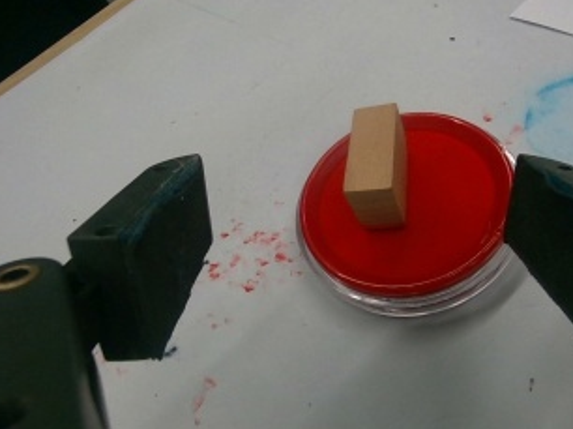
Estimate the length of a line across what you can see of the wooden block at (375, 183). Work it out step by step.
Physical size ~ 4.1 cm
Endpoints: (375, 105), (375, 227)
Apparent size = 227 - 105 = 122 px
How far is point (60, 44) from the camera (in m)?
0.42
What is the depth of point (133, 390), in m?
0.15
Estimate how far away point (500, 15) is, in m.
0.20
